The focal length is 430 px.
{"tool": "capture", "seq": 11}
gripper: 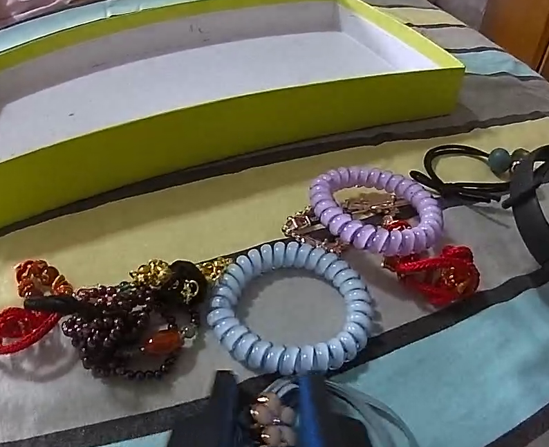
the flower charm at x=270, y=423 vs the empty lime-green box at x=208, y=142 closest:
flower charm
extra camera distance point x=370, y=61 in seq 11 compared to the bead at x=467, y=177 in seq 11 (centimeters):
8.0
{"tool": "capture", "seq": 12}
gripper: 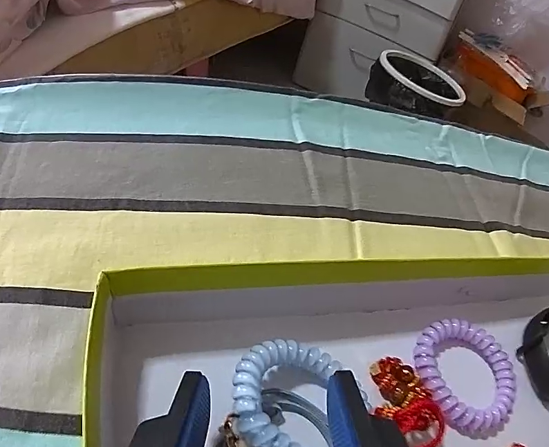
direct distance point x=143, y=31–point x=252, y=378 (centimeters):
71.0
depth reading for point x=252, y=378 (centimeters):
12.6
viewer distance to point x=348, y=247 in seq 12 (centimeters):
20.5
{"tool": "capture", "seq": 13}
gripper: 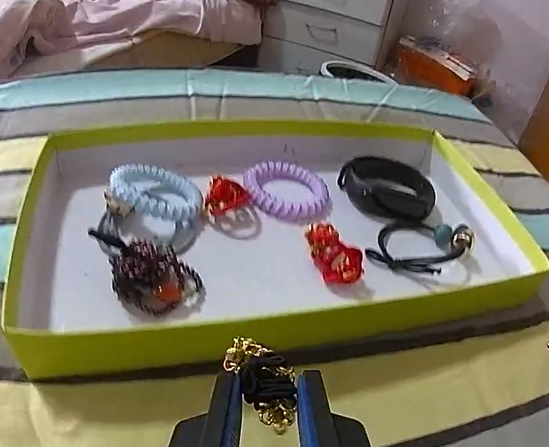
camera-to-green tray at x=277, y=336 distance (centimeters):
17.1
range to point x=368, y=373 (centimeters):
18.3
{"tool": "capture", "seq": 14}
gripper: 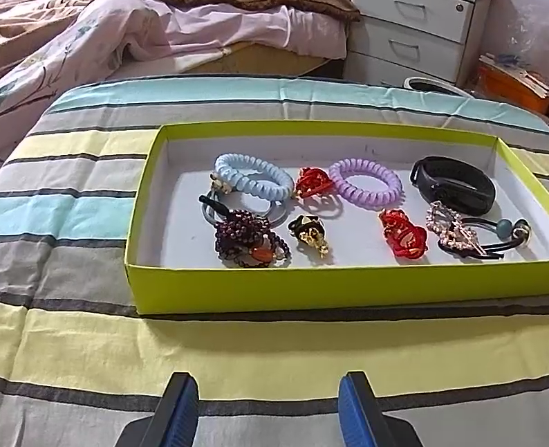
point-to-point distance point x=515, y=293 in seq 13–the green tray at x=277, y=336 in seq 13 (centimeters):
14.3
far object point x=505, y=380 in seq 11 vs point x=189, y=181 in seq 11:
point x=189, y=181 in seq 11
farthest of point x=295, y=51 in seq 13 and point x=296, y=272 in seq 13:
point x=295, y=51 in seq 13
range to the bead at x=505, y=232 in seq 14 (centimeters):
26.6
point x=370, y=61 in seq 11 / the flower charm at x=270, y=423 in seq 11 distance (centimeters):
25.2
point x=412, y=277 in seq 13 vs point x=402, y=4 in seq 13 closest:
point x=412, y=277 in seq 13
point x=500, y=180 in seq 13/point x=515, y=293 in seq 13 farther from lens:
point x=500, y=180 in seq 13
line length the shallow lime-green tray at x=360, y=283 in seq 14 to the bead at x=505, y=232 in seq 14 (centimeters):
13.6
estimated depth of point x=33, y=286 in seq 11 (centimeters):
14.0
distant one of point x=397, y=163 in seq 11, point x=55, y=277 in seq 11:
point x=397, y=163 in seq 11
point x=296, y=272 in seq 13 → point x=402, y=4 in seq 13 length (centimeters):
137.6
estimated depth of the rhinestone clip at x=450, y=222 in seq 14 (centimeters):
27.3
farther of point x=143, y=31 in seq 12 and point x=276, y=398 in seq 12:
point x=143, y=31 in seq 12
